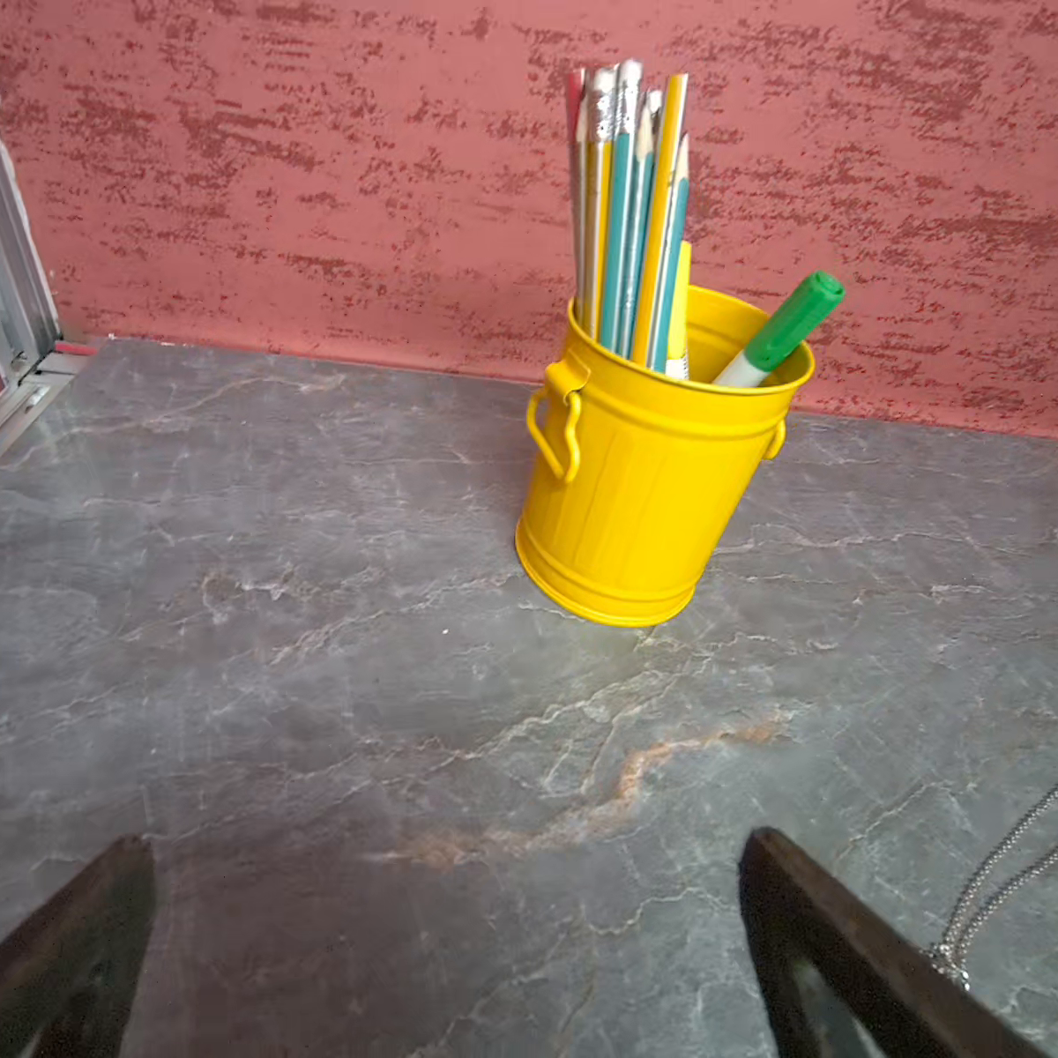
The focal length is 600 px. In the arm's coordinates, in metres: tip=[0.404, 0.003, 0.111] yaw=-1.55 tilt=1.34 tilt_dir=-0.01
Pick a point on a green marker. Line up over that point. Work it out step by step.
Green marker: at (798, 320)
Where the gripper would land: (402, 1034)
Gap right in the picture ≈ 0.128 m
Gap up in the picture ≈ 0.173 m
Picture right, in the arm's axes = (cos(yaw), sin(yaw)) = (cos(-1.55), sin(-1.55)) = (0.021, -1.000)
Picture up, in the arm's axes = (-sin(yaw), cos(yaw)) = (1.000, 0.021)
Move = gap right × picture right + gap up × picture up = 0.128 × (0.021, -1.000) + 0.173 × (1.000, 0.021) = (0.176, -0.124) m
Target = tip + move = (0.404, 0.003) + (0.176, -0.124) = (0.580, -0.121) m
Distance to move = √(0.176² + (-0.124)²) = 0.215 m
Already lined up (within 0.02 m)? 0.215 ≥ 0.02, so no
